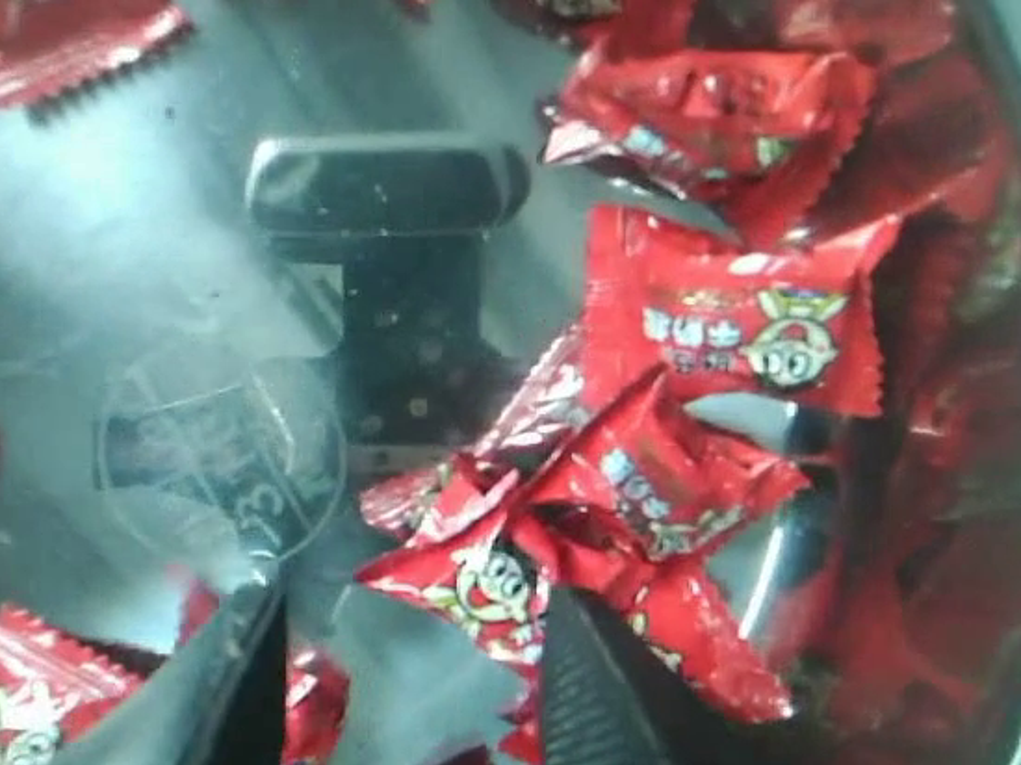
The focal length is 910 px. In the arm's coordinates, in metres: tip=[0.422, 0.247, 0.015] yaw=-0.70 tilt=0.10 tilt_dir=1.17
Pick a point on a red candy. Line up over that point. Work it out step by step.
Red candy: pixel (775, 324)
Going straight down, the gripper lands at: (423, 593)
Error right in the picture ~ 0.045 m
Error up in the picture ~ 0.042 m
Picture right, in the arm's axes = (cos(yaw), sin(yaw)) = (cos(-0.70), sin(-0.70)) = (0.765, -0.644)
Picture up, in the arm's axes = (-sin(yaw), cos(yaw)) = (0.644, 0.765)
Move = error right * picture right + error up * picture up = 0.045 * (0.765, -0.644) + 0.042 * (0.644, 0.765) = (0.061, 0.003) m
Target = tip + move = (0.422, 0.247) + (0.061, 0.003) = (0.483, 0.250) m
Length of the move = sqrt(0.061**2 + 0.003**2) = 0.061 m
Lined up before the move (within 0.02 m)? 0.061 >= 0.02, so no
